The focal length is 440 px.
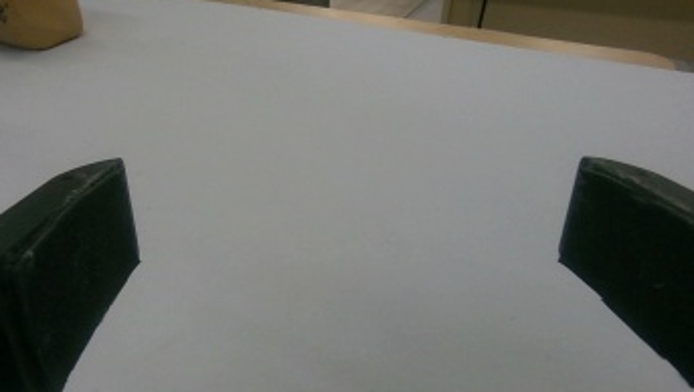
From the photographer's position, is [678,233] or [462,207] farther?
[462,207]

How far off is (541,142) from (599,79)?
4.72 inches

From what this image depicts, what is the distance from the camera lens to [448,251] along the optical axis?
19.6 cm

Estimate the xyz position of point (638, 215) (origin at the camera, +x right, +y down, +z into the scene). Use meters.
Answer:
(0.048, 0.003, 0.076)

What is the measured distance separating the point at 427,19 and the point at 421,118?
2642mm

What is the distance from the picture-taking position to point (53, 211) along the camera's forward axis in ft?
0.21

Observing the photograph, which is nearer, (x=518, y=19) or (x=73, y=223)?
(x=73, y=223)

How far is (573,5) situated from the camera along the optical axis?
138.5cm

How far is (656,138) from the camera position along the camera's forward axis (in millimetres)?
277

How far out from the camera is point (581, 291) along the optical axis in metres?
0.18

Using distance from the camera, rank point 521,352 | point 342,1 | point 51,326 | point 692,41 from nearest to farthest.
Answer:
point 51,326, point 521,352, point 692,41, point 342,1

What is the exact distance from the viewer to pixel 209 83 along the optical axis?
32.2cm

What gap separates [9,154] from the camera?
241 mm

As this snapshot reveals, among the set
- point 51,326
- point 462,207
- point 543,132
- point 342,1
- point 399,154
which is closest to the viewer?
point 51,326

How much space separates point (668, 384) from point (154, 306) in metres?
0.18

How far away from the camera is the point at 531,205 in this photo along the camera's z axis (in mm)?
223

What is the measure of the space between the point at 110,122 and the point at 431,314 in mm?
232

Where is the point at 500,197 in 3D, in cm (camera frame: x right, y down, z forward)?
(7.7, 0.0, 22.7)

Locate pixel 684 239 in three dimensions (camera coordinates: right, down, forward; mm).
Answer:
(50, 6, 69)

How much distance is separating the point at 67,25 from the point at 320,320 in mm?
374

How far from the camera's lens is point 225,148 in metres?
0.26

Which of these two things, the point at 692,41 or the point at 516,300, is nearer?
the point at 516,300

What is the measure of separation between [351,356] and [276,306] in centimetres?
3.5
